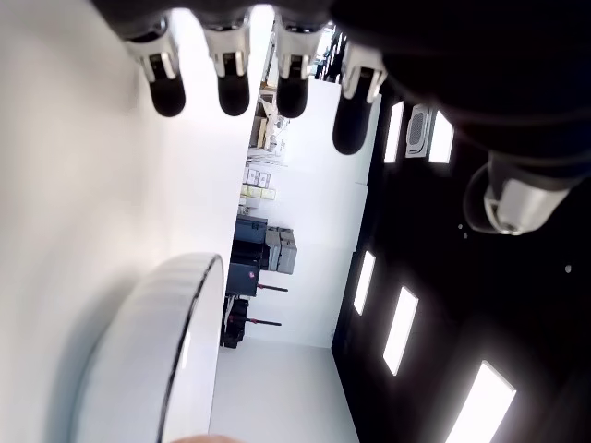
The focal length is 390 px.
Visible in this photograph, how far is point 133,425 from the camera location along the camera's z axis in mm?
70

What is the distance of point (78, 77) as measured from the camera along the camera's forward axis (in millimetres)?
81

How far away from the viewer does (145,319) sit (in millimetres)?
96

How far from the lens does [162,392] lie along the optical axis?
0.076 meters

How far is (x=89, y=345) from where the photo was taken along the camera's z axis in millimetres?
115

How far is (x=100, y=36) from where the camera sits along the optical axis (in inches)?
3.36

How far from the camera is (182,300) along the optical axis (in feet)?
0.332

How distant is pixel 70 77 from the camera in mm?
76
